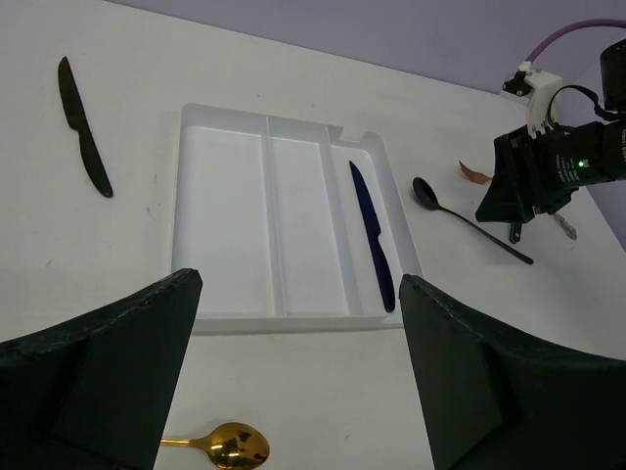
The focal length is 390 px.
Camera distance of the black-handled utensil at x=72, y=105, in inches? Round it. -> Approximately 17 in.
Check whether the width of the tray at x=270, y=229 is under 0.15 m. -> No.
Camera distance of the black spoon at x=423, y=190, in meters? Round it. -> Approximately 0.52 m.
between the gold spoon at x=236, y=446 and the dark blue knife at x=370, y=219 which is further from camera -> The dark blue knife.
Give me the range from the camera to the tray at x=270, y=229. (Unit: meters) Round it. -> Approximately 0.43 m.
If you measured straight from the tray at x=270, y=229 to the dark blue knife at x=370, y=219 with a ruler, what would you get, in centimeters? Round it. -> Approximately 13 cm.
